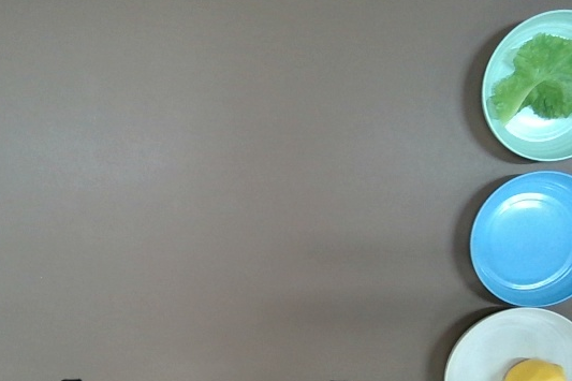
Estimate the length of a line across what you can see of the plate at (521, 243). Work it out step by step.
True span ~ 19.1 cm
Opposite edges: (521, 175), (521, 305)
Span in pixels = 305 - 175 = 130 px
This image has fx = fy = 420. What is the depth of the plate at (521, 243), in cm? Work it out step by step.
Distance from the camera = focal length * true span / span in pixels = 420 * 19.1 / 130 = 61.7 cm
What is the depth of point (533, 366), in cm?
60.8
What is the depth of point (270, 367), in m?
0.647
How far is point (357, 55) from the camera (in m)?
0.588
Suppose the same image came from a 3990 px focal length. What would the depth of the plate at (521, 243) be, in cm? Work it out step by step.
Distance from the camera = focal length * true span / span in pixels = 3990 * 19.1 / 130 = 586.2 cm
